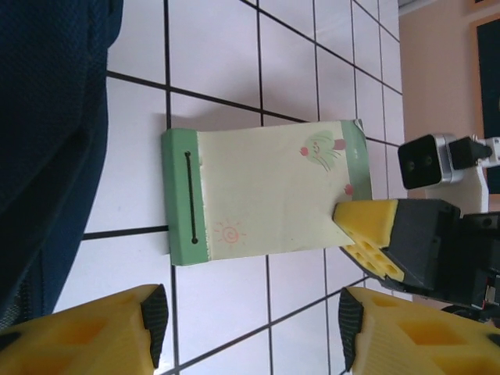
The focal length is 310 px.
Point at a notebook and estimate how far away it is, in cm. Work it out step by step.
Location: (266, 195)
Opposite edges: (165, 198), (370, 182)
Span in pixels = sqrt((370 - 165)^2 + (198 - 182)^2) = 206 px
Physical span ≈ 14.7 cm
Distance = focal length * physical span / span in pixels = 310 * 14.7 / 206 = 22.1 cm
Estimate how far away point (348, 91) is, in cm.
42.2
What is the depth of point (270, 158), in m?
0.220
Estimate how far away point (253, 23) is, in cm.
29.0
